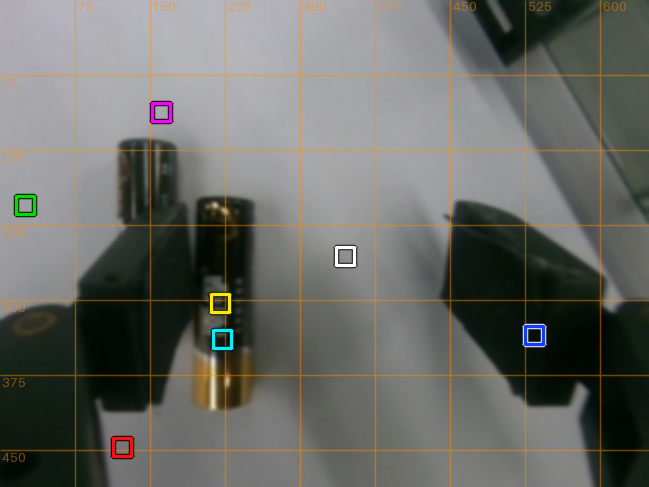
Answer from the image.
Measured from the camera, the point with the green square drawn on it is 11 centimeters away.
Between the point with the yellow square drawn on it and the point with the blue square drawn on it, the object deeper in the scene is the point with the yellow square drawn on it.
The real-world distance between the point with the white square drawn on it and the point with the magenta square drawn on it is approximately 6 centimeters.
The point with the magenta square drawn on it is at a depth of 11 centimeters.
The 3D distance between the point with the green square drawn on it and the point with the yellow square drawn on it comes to 6 centimeters.
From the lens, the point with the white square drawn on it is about 11 centimeters away.
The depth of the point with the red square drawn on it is 11 centimeters.
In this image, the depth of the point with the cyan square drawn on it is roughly 10 centimeters.
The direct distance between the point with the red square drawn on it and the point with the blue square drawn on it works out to 10 centimeters.
